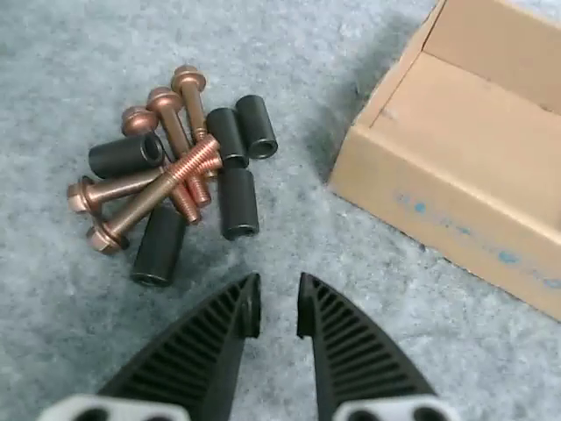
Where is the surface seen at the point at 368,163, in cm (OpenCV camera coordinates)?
(3.4, -2.1, 17.6)

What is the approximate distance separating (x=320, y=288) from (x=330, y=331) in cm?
1.9

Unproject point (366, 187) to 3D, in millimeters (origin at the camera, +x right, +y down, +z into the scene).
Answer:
(36, -11, 189)

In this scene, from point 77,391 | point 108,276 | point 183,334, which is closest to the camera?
point 183,334

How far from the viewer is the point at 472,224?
17.0 centimetres

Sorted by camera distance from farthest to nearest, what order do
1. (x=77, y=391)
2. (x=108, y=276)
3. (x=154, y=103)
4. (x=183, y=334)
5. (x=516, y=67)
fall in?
(x=516, y=67) > (x=154, y=103) > (x=108, y=276) > (x=77, y=391) > (x=183, y=334)

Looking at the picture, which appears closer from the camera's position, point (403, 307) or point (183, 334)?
point (183, 334)

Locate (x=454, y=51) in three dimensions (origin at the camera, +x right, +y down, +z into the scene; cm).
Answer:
(10.7, -10.5, 26.1)

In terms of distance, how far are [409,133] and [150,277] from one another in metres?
0.165

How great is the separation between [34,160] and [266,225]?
0.398 ft

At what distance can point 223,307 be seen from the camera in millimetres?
110

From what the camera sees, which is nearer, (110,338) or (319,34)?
(110,338)

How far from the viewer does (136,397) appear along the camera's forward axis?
7.7 centimetres

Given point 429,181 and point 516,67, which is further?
point 516,67

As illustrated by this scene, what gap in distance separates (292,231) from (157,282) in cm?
6.7

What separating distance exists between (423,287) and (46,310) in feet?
0.555

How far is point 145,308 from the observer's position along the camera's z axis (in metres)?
0.173

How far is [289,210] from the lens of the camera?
20.3cm

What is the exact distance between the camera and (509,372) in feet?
0.577

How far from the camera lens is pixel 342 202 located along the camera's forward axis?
8.21 inches

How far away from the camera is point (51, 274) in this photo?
0.574 feet

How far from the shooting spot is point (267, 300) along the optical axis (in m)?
0.180

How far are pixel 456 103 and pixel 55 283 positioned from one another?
24.5 cm
